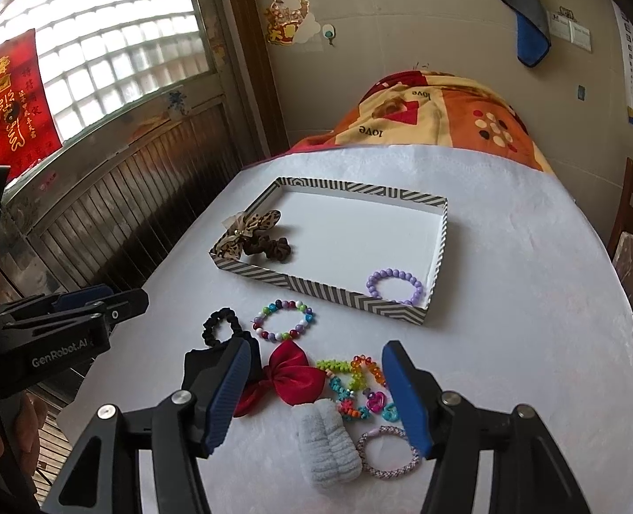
Say which is nearer to the lens: the leopard bow scrunchie seen at 246,233 or the white table cover seen at 524,326.

The white table cover is nearer.

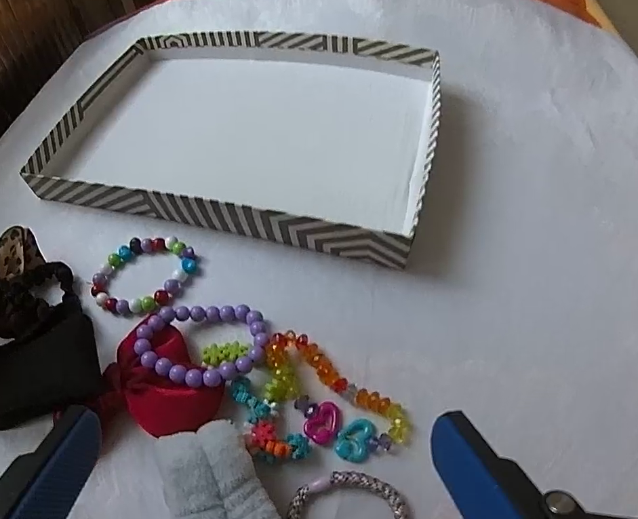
Say which is nearer to the lens: point 174,494 or the black pouch seen at 36,374.

Point 174,494 is nearer.

